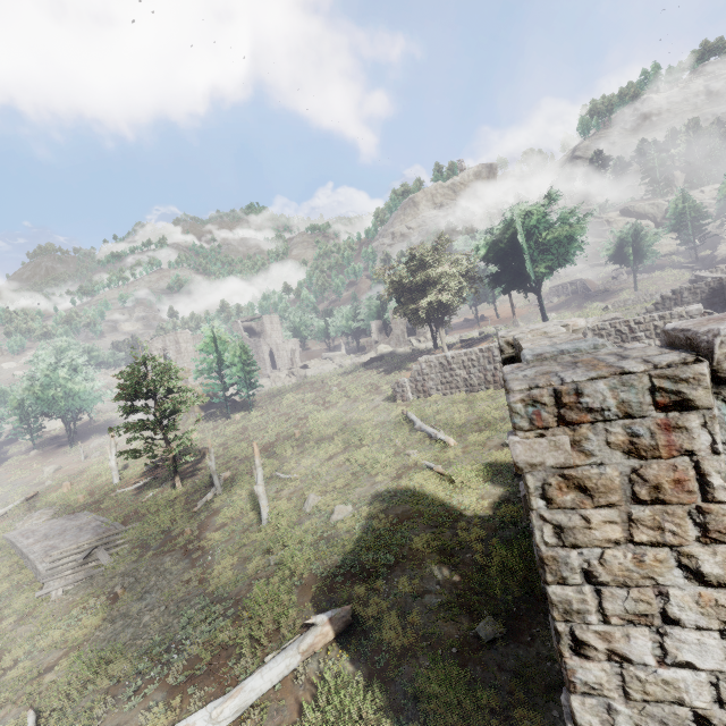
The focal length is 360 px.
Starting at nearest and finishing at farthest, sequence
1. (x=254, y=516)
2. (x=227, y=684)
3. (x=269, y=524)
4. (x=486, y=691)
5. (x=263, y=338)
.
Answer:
1. (x=486, y=691)
2. (x=227, y=684)
3. (x=269, y=524)
4. (x=254, y=516)
5. (x=263, y=338)

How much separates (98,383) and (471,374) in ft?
164

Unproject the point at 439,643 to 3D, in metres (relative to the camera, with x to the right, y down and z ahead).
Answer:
(1.68, 6.17, 7.98)

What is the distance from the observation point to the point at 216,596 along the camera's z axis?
12.2 meters

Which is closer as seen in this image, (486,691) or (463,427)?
(486,691)

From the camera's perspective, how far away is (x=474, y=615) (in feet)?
27.4

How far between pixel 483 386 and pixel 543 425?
21576mm

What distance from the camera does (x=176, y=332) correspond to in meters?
44.9

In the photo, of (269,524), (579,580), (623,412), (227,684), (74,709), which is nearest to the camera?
(623,412)

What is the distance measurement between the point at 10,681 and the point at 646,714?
17896mm

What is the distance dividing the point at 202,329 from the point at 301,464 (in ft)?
76.6

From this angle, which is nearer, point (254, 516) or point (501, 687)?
point (501, 687)

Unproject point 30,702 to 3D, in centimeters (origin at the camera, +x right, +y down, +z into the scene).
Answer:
(-942, 962, 1027)

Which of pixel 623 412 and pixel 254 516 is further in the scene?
pixel 254 516

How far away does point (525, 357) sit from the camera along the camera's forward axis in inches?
156

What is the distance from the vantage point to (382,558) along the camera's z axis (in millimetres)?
10703

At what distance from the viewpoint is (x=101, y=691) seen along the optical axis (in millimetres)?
9484

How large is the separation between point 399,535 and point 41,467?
5283cm

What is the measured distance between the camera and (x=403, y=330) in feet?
190

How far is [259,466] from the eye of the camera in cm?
1636

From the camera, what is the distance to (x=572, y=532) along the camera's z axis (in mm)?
2883

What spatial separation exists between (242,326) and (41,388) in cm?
2942

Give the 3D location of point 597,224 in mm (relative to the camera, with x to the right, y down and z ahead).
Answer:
(50617, -30027, 78438)
